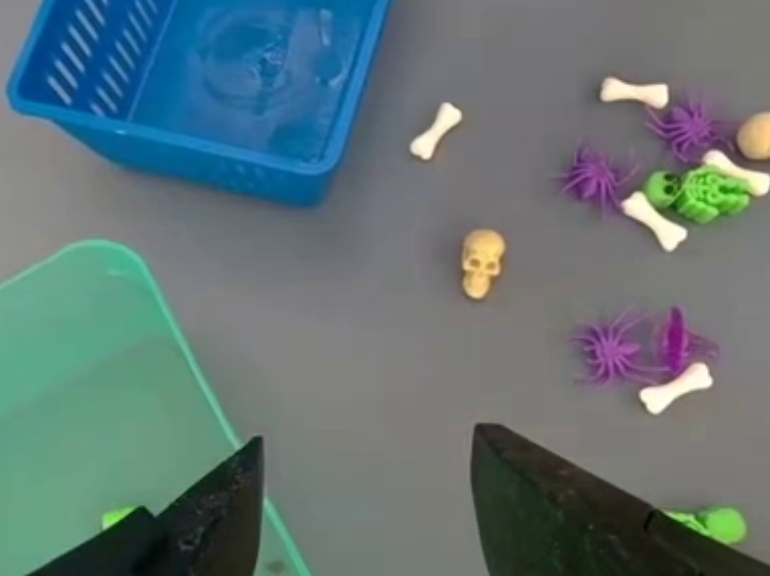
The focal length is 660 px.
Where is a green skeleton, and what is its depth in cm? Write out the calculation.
Location: (700, 194)
Edge pixels: (649, 201), (749, 188)
Span in the image = √((749 − 649)² + (201 − 188)²) = 101 px
Real span ≈ 3.6 cm
Depth = focal length × real span ÷ span in the image = 660 × 3.6 ÷ 101 = 23.5 cm
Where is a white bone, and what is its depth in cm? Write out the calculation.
Location: (692, 383)
Edge pixels: (645, 404), (708, 372)
Span in the image = √((708 − 645)² + (404 − 372)²) = 71 px
Real span ≈ 2.4 cm
Depth = focal length × real span ÷ span in the image = 660 × 2.4 ÷ 71 = 22.3 cm
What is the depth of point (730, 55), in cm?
25.6
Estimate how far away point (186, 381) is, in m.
0.242
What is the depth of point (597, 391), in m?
0.229
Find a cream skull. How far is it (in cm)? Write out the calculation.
Location: (484, 244)
Edge pixels: (483, 230), (483, 297)
Span in the image = 297 − 230 = 67 px
Real span ≈ 2.4 cm
Depth = focal length × real span ÷ span in the image = 660 × 2.4 ÷ 67 = 23.6 cm
